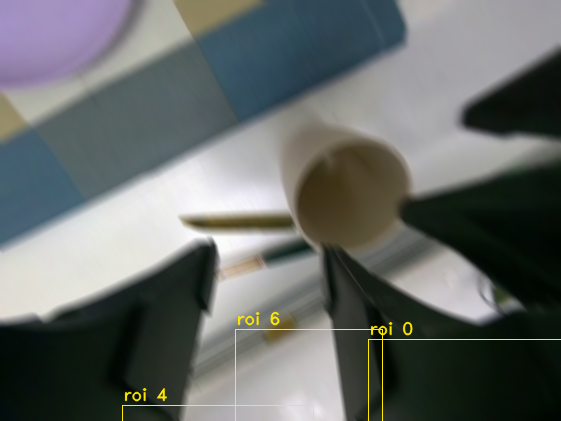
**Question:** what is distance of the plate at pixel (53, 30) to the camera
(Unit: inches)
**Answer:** 9.2

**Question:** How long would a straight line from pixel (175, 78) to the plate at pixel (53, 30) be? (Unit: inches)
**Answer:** 3.3

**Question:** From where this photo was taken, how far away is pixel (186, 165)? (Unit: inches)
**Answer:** 11.5

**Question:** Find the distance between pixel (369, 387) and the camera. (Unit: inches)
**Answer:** 3.0

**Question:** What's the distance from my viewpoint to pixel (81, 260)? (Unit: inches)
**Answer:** 12.1

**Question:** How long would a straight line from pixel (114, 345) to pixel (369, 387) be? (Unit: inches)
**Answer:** 2.2

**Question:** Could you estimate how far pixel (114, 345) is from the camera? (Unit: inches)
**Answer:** 2.7

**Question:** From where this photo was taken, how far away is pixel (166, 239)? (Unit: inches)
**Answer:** 12.4

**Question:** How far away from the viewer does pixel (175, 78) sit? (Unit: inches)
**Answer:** 10.2

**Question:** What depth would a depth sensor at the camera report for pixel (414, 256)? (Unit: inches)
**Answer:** 14.6

